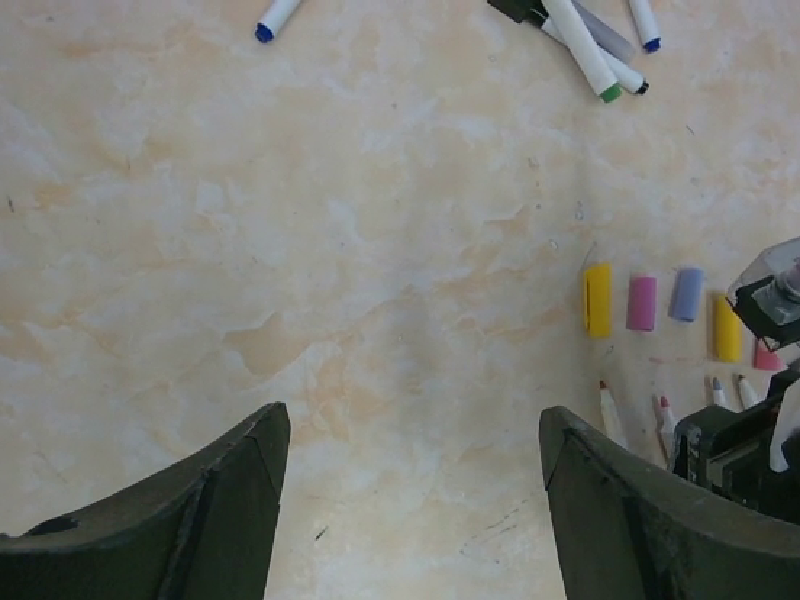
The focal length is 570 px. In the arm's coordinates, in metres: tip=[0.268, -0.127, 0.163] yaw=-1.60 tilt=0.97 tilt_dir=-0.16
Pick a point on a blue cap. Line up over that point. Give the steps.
Blue cap: at (690, 281)
Spot straight below the gripper: (365, 408)
Error right in the picture ≈ 0.188 m
Error up in the picture ≈ 0.073 m
Picture right, in the arm's axes = (cos(yaw), sin(yaw)) = (cos(-1.60), sin(-1.60)) = (-0.029, -1.000)
Picture up, in the arm's axes = (-sin(yaw), cos(yaw)) = (1.000, -0.029)
Move = error right × picture right + error up × picture up = 0.188 × (-0.029, -1.000) + 0.073 × (1.000, -0.029) = (0.068, -0.190) m
Goal = tip + move = (0.268, -0.127) + (0.068, -0.190) = (0.336, -0.317) m
Length of the move = √(0.068² + (-0.190)²) = 0.202 m
Lined up already (within 0.02 m)? 0.202 ≥ 0.02, so no
